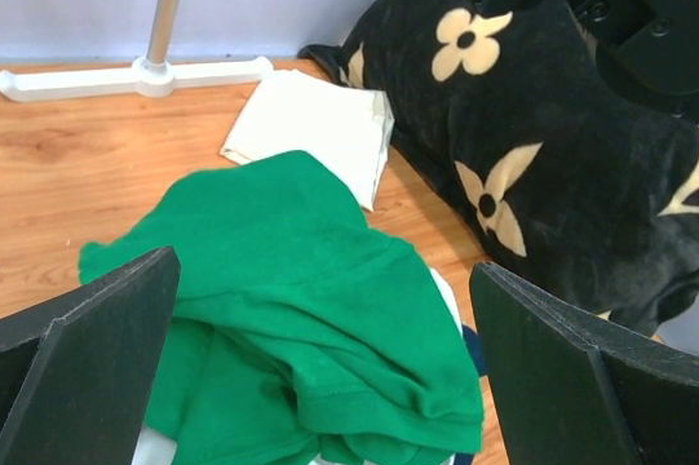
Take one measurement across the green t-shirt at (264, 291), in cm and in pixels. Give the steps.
Actual size ≈ 18.7 cm
Opposite edges: (217, 170), (332, 462)
Size in the image = sqrt((332 - 217)^2 + (462 - 170)^2) = 314 px
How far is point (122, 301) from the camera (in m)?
0.11
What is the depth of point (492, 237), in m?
0.65
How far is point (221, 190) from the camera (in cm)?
30.9
